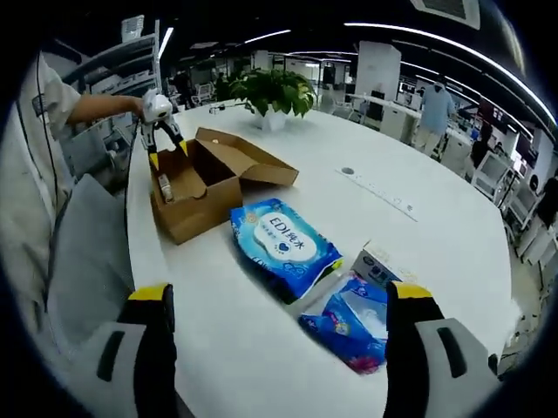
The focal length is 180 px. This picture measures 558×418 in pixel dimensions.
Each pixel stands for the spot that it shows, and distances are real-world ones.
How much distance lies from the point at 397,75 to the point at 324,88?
2304 mm

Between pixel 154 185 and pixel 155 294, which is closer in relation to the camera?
pixel 155 294

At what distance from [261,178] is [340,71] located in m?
6.163

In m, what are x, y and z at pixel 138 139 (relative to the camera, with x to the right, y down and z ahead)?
(-0.916, -0.427, 0.868)

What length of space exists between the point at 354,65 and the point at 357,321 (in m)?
6.273

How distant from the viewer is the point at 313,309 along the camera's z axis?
0.204 metres

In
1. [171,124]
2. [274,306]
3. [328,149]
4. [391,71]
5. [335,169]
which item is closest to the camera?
[274,306]

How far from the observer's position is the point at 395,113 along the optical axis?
2298 millimetres

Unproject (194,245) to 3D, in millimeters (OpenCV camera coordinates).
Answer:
(-158, 73, 310)

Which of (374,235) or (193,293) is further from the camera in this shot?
(374,235)

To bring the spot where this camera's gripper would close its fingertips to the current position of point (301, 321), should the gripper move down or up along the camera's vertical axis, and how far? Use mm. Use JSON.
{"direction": "down", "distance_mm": 103}

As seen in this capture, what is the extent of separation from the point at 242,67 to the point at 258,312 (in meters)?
6.690

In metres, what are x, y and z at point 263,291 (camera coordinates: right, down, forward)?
(-0.024, 0.127, 0.252)

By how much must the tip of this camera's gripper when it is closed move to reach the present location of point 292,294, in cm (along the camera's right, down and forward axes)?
(0.4, 5.7, 8.5)

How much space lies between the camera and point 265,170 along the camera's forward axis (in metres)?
0.345

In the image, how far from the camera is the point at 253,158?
533mm

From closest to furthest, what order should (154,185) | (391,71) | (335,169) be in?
(154,185), (335,169), (391,71)

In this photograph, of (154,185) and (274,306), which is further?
(154,185)

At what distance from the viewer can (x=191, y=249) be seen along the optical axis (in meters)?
0.302

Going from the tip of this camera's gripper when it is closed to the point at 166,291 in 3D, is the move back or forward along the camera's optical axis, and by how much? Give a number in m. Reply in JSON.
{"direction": "back", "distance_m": 0.043}

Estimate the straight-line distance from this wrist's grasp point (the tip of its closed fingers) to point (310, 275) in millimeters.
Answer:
112

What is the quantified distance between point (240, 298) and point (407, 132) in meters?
3.517

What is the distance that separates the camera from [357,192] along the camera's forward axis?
44.3 cm

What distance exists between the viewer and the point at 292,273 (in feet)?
0.757

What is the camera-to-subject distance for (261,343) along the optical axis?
7.51 inches

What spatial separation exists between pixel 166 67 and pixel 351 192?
6.801 meters

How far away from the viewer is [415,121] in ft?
7.864
